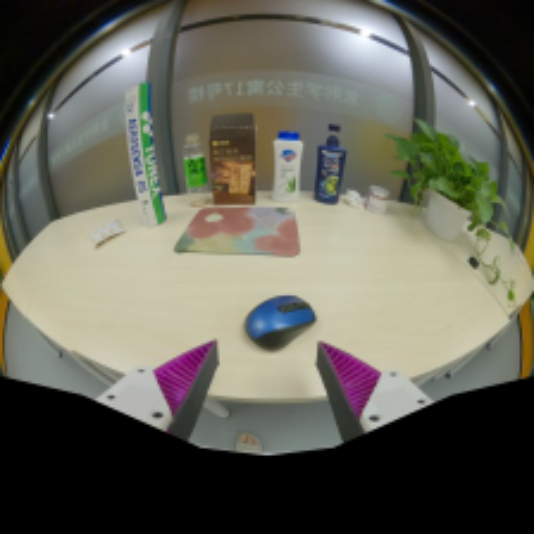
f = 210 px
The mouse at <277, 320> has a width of 5.5 centimetres.
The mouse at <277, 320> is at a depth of 23.5 centimetres.
